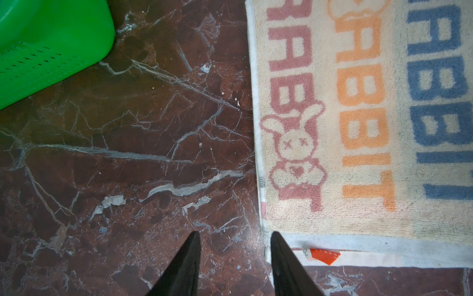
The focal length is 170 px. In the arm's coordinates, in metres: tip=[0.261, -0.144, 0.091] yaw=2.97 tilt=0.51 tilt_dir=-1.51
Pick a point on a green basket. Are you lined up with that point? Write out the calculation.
Green basket: at (38, 51)
Going straight down, the gripper lands at: (244, 200)
Gap right in the picture ≈ -0.175 m
Gap up in the picture ≈ 0.133 m
Picture right, in the arm's axes = (cos(yaw), sin(yaw)) = (cos(2.97), sin(2.97)) = (-0.985, 0.171)
Picture up, in the arm's axes = (-sin(yaw), cos(yaw)) = (-0.171, -0.985)
Move = gap right × picture right + gap up × picture up = -0.175 × (-0.985, 0.171) + 0.133 × (-0.171, -0.985) = (0.150, -0.161) m
Goal = tip + move = (0.261, -0.144) + (0.150, -0.161) = (0.411, -0.305) m
Length of the move = √(0.150² + (-0.161)²) = 0.220 m
Lined up (within 0.02 m)? 0.220 ≥ 0.02, so no
